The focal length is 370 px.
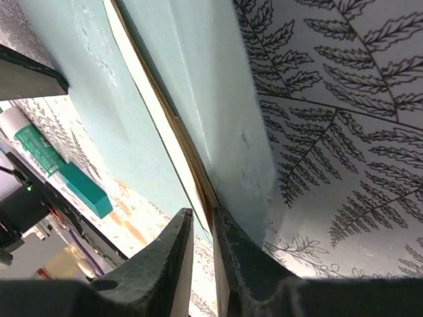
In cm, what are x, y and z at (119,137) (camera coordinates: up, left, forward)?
(1.0, 4.6, 18.4)

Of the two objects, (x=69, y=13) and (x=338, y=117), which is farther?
(x=69, y=13)

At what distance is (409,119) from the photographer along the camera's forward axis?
71mm

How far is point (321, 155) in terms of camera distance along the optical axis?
94mm

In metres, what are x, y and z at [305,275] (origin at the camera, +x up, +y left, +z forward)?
(-0.044, -0.035, 0.140)

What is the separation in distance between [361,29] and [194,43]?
1.81 inches

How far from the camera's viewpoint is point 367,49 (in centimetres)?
6.8

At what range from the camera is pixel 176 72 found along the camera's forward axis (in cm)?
11.4

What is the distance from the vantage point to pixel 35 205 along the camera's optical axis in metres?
0.564

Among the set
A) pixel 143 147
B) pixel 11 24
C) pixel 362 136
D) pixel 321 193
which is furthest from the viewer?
pixel 11 24

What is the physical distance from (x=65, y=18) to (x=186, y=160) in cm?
7.3

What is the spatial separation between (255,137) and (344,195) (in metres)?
0.029

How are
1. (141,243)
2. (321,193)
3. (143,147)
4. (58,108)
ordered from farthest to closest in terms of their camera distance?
(141,243)
(58,108)
(143,147)
(321,193)

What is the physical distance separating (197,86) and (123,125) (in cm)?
7.1

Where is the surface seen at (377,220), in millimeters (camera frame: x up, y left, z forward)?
(-16, -42, 94)

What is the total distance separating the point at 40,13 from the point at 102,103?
45 mm

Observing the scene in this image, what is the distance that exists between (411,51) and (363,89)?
0.013 m

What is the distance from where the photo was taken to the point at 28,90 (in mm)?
192

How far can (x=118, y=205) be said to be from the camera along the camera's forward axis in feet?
0.950

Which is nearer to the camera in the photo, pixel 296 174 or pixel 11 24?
pixel 296 174

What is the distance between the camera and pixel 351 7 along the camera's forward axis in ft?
0.215

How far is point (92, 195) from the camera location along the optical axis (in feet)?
0.963

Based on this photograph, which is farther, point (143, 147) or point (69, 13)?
point (143, 147)
